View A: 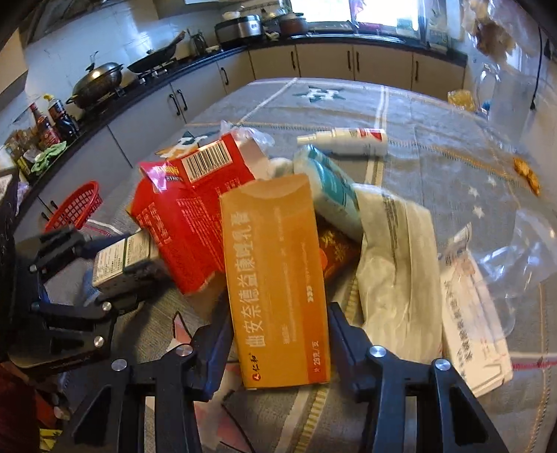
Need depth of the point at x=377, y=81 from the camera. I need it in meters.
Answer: 1.114 meters.
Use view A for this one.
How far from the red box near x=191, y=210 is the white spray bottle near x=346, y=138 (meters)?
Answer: 0.177 meters.
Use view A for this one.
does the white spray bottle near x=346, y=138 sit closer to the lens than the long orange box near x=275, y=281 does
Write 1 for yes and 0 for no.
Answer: 0
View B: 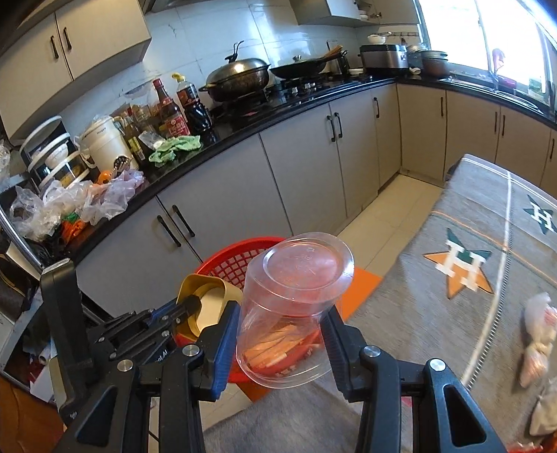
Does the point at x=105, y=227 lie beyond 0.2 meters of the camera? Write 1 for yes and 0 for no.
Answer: 1
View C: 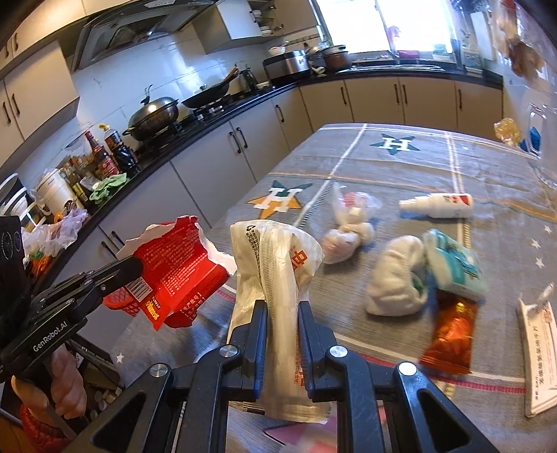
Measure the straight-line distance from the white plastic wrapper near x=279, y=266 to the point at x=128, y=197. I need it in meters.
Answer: 0.839 meters.
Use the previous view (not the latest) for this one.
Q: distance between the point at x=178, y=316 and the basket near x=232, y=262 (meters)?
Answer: 0.163 meters.
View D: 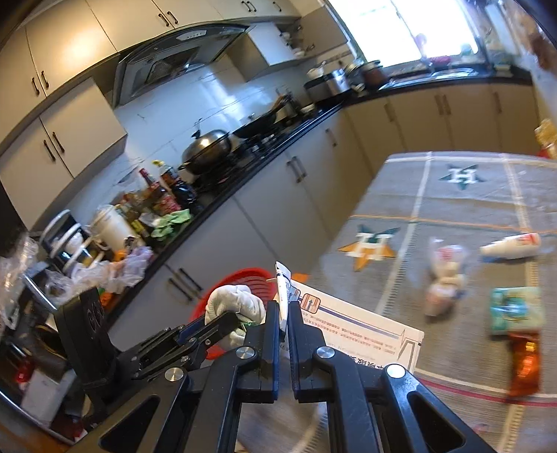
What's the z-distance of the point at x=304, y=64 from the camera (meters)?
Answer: 1.852 meters.
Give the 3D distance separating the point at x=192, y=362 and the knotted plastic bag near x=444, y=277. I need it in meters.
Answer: 0.272 meters.
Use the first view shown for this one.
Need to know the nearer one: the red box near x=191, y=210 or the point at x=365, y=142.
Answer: The red box near x=191, y=210.
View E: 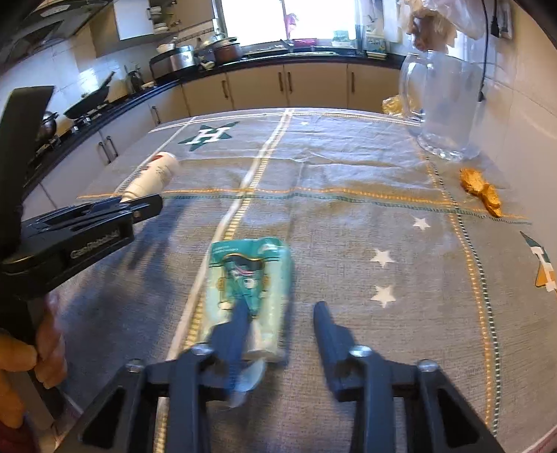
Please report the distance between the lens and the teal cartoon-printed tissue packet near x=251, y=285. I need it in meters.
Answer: 0.117 meters.
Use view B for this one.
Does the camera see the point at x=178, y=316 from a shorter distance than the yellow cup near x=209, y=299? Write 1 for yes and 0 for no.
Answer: 1
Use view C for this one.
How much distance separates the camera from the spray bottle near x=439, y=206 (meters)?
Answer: 0.216 meters.
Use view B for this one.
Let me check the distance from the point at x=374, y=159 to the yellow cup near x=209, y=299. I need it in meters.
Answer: 1.334 meters.
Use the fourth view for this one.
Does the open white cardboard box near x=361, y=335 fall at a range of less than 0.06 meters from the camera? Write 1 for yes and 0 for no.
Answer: 0
